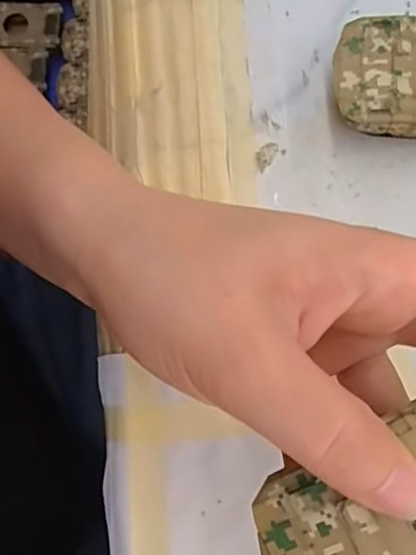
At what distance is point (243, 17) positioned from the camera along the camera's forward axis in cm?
26.7

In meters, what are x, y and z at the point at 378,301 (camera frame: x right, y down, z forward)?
(0.044, 0.006, 0.143)

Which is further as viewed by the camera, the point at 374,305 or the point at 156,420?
the point at 156,420

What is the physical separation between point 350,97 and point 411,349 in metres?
0.119

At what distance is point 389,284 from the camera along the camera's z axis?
0.140 m

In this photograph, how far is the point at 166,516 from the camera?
0.226 meters

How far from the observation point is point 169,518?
22.6 centimetres

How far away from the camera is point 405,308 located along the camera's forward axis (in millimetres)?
146

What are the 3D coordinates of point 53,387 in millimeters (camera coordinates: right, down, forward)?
(-102, 73, 374)

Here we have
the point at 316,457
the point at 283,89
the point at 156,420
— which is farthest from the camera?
the point at 283,89

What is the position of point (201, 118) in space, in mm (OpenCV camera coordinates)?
(-3, -72, 257)

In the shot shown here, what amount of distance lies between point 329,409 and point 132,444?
12.8 cm

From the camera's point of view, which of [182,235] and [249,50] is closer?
[182,235]

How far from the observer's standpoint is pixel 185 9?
10.43 inches

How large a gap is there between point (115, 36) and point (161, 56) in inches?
1.01

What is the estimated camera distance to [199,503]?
225 millimetres

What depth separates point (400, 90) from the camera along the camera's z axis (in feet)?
0.762

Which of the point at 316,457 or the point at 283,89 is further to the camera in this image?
the point at 283,89

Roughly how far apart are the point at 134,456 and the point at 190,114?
15.2cm

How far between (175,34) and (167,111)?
0.037 m

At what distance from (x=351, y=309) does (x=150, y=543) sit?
141 mm

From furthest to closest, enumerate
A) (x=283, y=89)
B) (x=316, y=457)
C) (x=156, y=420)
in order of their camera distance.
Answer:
(x=283, y=89), (x=156, y=420), (x=316, y=457)

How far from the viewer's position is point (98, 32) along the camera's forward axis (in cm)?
27.5
